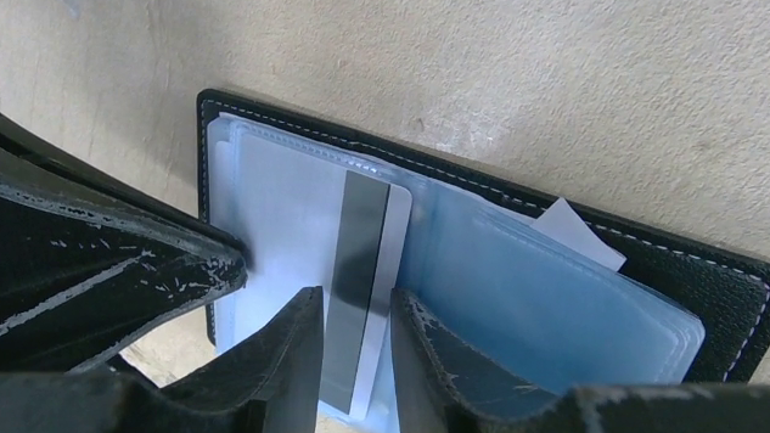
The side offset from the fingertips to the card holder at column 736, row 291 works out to 0.08 metres right.
